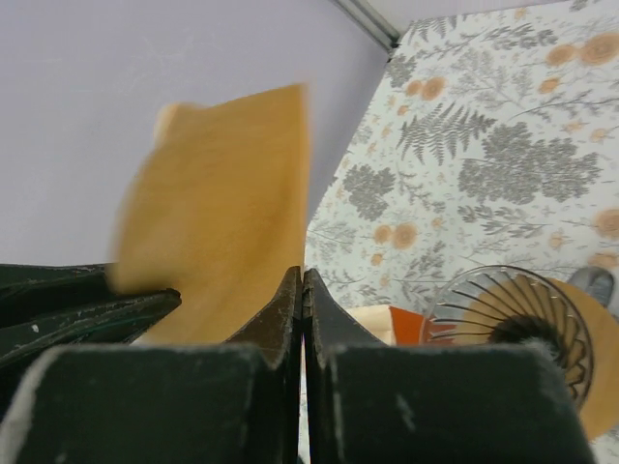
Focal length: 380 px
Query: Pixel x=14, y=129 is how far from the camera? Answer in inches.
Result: 19.5 inches
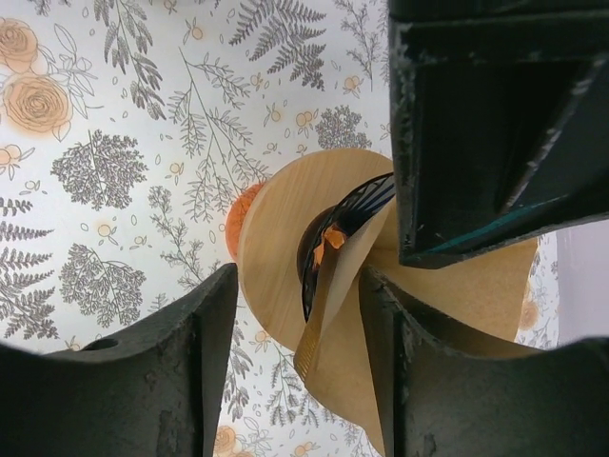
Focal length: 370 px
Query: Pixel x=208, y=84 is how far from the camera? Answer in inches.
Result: 11.9 inches
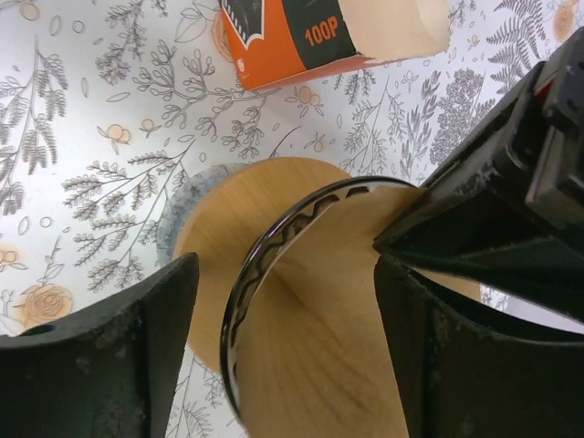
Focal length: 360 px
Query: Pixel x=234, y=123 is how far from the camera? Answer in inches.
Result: 10.2 inches
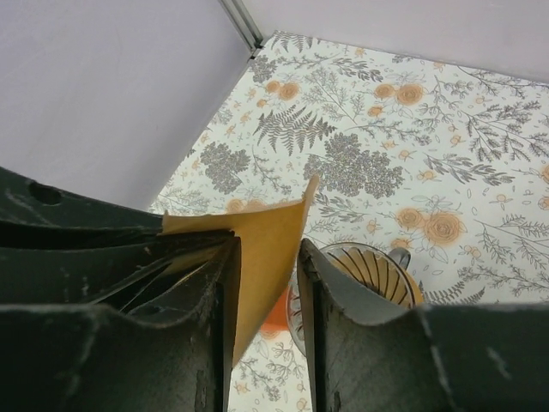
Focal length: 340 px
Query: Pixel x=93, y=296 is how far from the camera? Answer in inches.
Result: 3.5 inches
